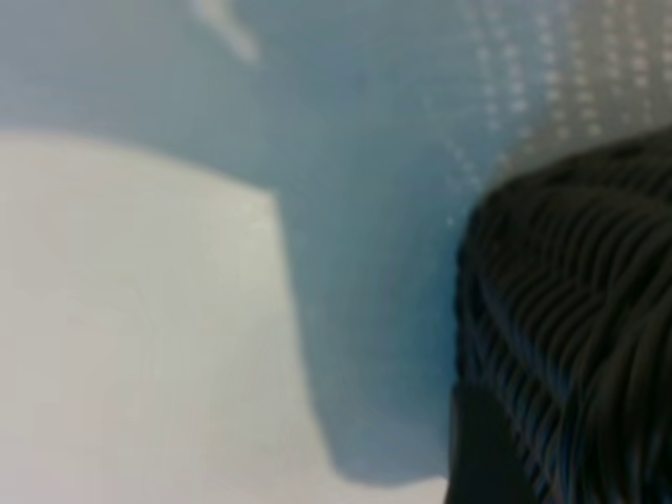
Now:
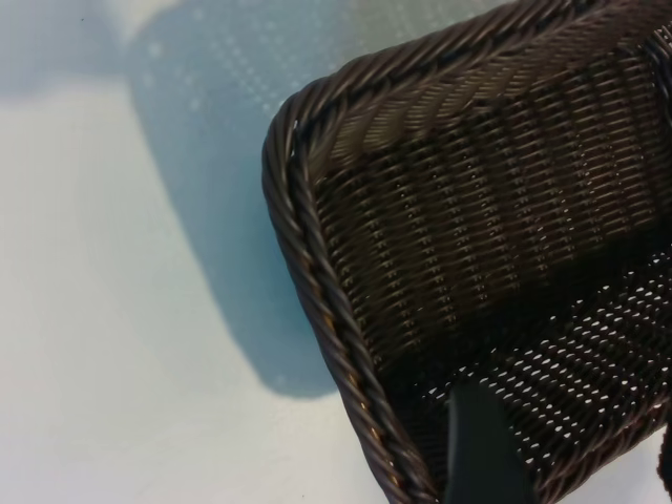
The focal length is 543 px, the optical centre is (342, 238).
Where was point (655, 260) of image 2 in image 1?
out of view
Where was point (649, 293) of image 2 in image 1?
out of view
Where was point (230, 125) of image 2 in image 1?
[355, 140]
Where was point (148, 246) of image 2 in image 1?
[174, 308]
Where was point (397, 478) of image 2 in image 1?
out of view
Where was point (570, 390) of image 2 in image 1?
out of view
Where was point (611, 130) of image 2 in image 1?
out of view
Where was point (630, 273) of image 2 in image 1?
out of view
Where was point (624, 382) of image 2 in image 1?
out of view
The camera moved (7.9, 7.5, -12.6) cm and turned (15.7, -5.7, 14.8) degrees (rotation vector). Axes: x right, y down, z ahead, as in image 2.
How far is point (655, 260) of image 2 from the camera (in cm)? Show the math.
Same point in image 1: out of view, so can't triangulate
Depth: about 38.2 cm
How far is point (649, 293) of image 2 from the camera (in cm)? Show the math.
Same point in image 1: out of view, so can't triangulate
Depth: about 36.2 cm
